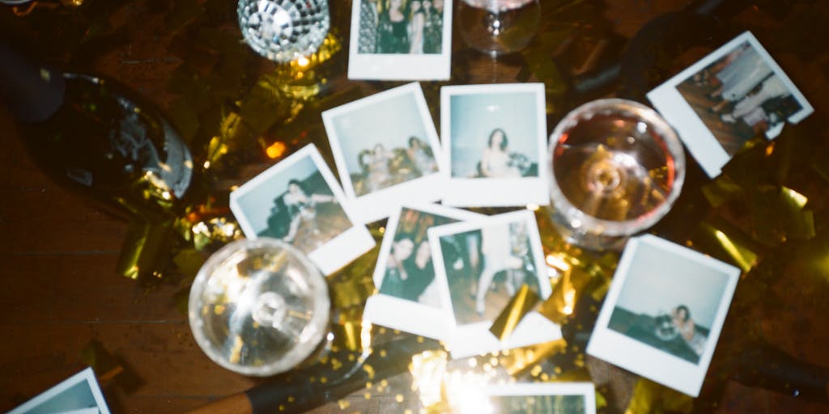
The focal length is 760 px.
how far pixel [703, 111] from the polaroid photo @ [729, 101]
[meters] About 0.024m, straight-line.
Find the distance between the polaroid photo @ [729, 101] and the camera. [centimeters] 61.7cm, roughly.
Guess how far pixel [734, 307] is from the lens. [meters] Looks like 0.597m.
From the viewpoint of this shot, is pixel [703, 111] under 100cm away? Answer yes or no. Yes.
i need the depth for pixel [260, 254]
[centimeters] Estimated at 57.5cm.
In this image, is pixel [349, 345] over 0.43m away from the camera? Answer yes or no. Yes.
